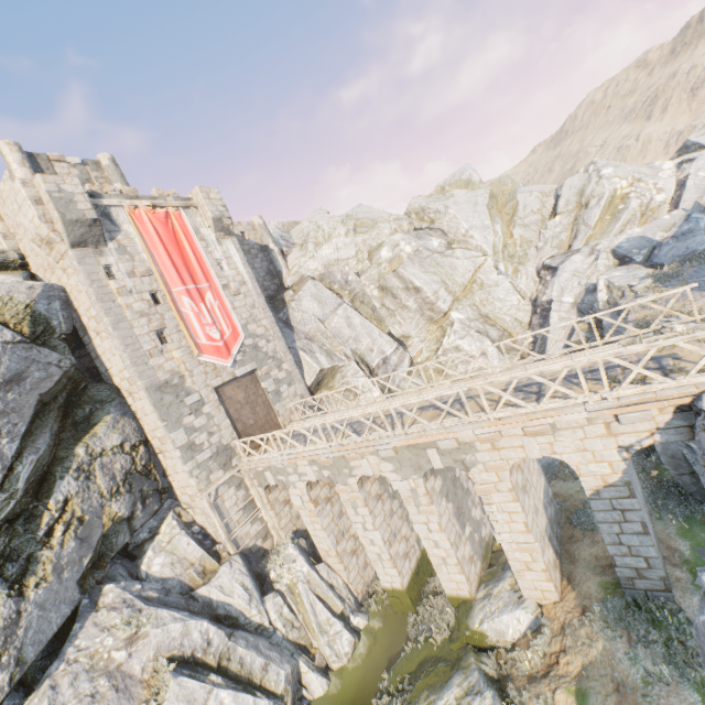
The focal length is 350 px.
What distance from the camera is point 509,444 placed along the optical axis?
10.6 m

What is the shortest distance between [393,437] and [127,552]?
12.5 meters

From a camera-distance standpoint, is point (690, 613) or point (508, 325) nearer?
point (690, 613)

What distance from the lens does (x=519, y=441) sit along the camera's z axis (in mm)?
10391

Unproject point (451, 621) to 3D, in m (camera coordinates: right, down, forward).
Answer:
(3.63, 9.90, 12.96)

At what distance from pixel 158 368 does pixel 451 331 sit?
1926cm

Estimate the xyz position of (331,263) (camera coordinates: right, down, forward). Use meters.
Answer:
(-1.82, -7.50, 29.80)

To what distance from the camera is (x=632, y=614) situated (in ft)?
31.7

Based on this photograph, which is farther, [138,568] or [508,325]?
[508,325]

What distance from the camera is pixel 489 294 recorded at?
26.6 meters

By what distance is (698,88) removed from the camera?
7350 cm

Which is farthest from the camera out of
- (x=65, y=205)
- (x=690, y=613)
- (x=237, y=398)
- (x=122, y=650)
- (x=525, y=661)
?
(x=237, y=398)

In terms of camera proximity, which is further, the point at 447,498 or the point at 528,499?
the point at 447,498

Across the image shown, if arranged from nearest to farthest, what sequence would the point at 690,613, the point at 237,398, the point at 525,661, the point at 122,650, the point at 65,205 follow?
the point at 690,613
the point at 525,661
the point at 122,650
the point at 65,205
the point at 237,398

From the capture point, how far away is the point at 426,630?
14.2 m

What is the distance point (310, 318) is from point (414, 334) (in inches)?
323

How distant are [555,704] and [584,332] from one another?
55.8 feet

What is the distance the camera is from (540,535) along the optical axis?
1178 centimetres

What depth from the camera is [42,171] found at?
19328mm

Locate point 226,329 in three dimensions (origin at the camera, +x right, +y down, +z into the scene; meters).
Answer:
(-6.92, -1.24, 19.33)

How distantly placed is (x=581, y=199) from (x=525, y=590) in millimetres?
25987

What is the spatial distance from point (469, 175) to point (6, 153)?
104 ft

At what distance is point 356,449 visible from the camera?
43.7 feet
